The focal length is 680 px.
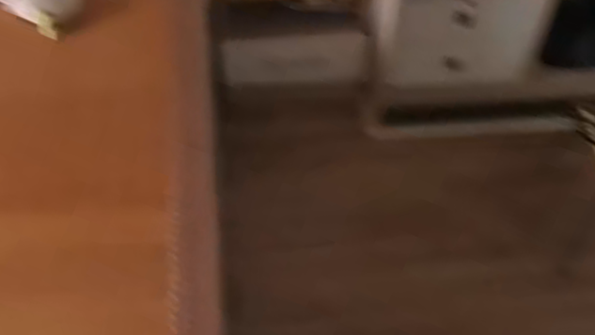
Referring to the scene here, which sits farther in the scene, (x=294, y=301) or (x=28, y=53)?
(x=28, y=53)

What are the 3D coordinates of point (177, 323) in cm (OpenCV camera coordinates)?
(-22.0, 28.3, 120.4)

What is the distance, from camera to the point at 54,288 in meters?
1.179

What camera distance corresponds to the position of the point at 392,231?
1.633 meters

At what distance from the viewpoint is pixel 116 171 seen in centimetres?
127.1

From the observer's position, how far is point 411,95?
2138 mm

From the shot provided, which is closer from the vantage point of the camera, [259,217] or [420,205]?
[259,217]

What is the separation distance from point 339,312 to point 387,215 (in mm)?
269

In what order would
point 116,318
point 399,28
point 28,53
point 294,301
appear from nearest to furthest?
point 116,318
point 294,301
point 28,53
point 399,28

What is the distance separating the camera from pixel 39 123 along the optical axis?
4.648 ft

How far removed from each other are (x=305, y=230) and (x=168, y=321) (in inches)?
16.85

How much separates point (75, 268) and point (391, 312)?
2.285 feet

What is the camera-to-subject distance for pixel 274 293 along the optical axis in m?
1.478

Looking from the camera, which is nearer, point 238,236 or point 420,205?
point 238,236

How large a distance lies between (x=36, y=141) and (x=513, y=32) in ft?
4.497

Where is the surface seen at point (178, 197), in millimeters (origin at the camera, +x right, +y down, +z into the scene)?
(-229, 58, 1287)

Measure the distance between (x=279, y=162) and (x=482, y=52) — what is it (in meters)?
0.685

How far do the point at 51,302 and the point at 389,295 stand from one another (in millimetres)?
736

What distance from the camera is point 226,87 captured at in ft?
6.871

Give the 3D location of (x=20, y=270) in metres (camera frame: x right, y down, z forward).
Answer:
(-0.493, 0.182, 1.164)

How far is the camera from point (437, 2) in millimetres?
1968

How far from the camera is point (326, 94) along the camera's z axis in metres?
2.192

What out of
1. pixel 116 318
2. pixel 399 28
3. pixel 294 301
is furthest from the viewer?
pixel 399 28
